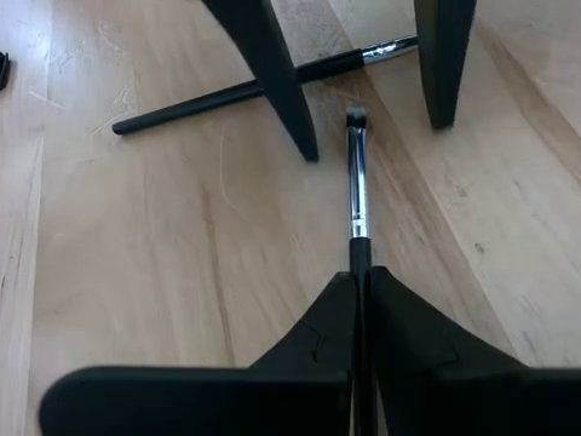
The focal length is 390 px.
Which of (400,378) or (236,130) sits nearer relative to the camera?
(400,378)

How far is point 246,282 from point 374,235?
42 mm

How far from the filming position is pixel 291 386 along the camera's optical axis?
0.114 feet

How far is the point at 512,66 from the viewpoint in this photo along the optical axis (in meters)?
0.120

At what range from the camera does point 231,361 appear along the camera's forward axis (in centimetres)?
11.6

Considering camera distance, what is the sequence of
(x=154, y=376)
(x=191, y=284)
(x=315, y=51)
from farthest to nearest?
(x=315, y=51)
(x=191, y=284)
(x=154, y=376)

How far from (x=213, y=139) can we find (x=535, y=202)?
0.109 metres

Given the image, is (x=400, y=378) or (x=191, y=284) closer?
(x=400, y=378)

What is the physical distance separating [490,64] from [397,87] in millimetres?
30

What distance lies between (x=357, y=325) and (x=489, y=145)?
69 millimetres

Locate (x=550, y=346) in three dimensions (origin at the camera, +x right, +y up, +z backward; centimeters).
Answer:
(6.4, -3.2, -9.2)

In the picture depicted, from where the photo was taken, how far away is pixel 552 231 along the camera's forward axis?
0.101m

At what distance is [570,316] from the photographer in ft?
0.304

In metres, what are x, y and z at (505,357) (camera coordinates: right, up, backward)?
(0.034, -0.022, -0.059)

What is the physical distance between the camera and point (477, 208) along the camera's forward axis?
4.27 inches

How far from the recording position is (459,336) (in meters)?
0.067

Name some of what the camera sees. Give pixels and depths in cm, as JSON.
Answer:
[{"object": "dark handle", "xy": [356, 247], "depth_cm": 10.9}]

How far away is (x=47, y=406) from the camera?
0.037m
